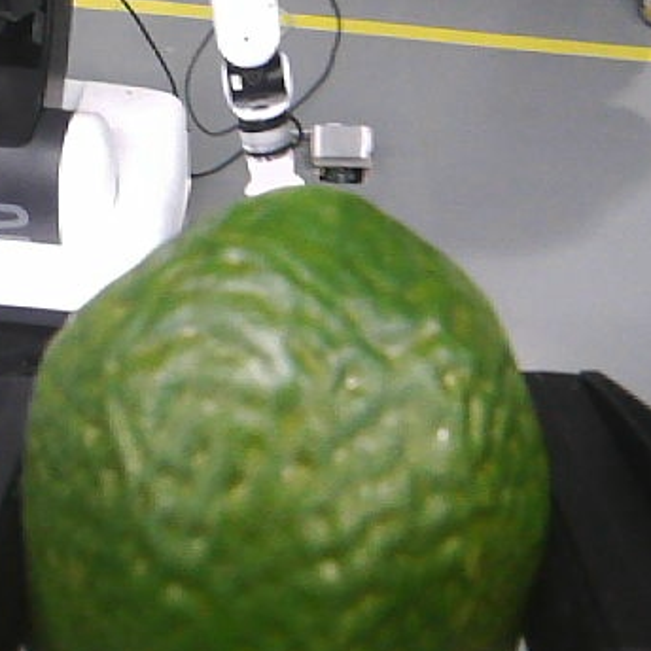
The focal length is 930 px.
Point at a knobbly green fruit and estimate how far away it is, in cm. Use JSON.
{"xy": [284, 474], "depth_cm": 7.9}
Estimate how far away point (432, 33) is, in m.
2.273
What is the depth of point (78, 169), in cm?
116.9
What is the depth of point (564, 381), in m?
0.107
